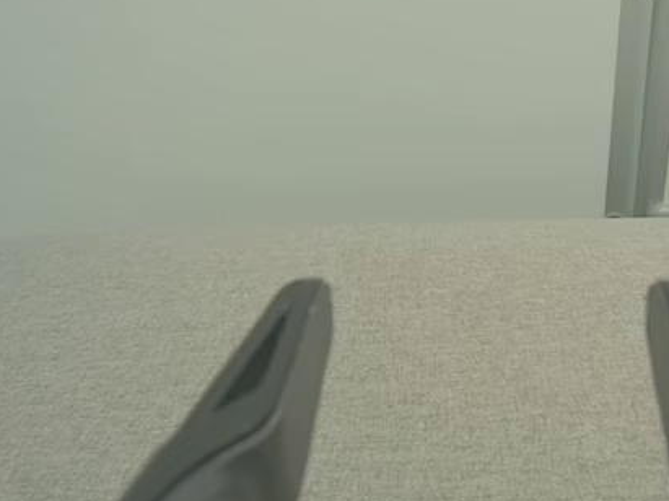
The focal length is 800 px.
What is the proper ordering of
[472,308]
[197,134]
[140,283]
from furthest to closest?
[197,134] > [140,283] > [472,308]

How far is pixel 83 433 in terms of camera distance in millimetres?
343

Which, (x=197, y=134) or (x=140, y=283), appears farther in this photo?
(x=197, y=134)

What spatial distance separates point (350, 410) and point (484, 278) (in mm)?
131

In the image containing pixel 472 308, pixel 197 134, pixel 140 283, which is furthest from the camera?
pixel 197 134

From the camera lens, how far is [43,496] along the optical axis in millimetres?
312

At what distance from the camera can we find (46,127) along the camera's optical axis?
84.9 centimetres

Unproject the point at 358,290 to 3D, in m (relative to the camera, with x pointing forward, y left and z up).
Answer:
(0.429, -0.014, -0.021)

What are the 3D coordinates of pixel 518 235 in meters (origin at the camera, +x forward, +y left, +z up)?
(0.485, -0.115, 0.010)

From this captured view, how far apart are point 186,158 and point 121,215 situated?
0.313ft

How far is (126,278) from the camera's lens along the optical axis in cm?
46.8

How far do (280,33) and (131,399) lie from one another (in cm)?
50.3

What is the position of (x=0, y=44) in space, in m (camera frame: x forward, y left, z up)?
(0.816, 0.314, 0.197)

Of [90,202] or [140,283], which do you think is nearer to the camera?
[140,283]

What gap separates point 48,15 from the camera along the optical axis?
2.620 feet

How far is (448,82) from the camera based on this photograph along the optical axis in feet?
2.57

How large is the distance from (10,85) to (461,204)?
1.509ft

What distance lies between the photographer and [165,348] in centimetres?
39.5

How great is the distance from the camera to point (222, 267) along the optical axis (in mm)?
471

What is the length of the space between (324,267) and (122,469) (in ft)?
0.58

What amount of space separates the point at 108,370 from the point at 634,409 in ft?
0.77

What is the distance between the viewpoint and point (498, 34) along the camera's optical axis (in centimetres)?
75.8
